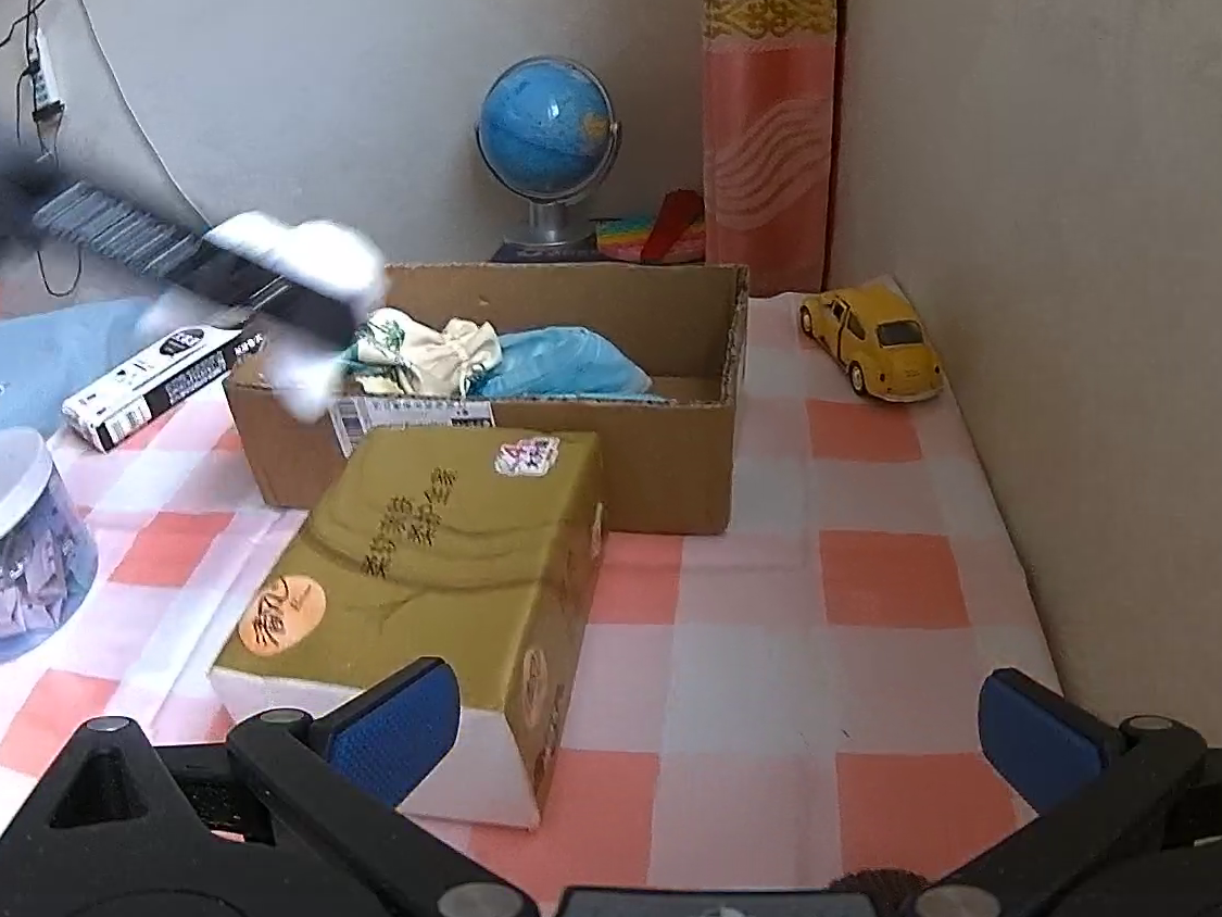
Would the globe overhang the gripper less than the yellow toy car does? no
Centered and lined up on top of the globe, would the yellow toy car extend past both ends of it? no
If a depth map placed the globe at the distance where the yellow toy car really is, would the mapped distance for the globe be too low or too high? too low
Reading the picture like a line of English text, which of the globe or the yellow toy car would you reach first? the globe
Suppose the globe slid a tiny bit right within the picture. Would its on-screen distance from the yellow toy car grow? no
If the screen darkens row by row starting at the bottom, which of the globe or the yellow toy car goes dark first? the yellow toy car
